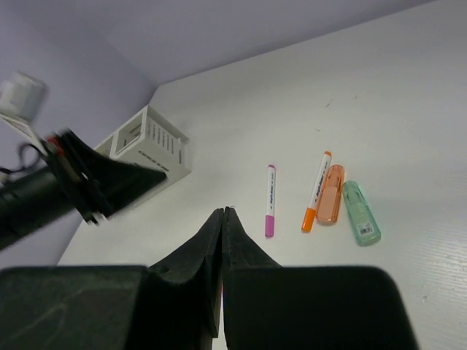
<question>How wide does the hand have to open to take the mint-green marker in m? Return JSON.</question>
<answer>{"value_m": 0.025}</answer>
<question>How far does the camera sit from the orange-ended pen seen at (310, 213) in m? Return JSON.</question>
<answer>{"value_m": 0.383}</answer>
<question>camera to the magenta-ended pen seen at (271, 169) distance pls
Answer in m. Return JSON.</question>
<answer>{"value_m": 0.471}</answer>
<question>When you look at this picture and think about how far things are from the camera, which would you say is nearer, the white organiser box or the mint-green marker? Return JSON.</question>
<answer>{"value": "mint-green marker"}</answer>
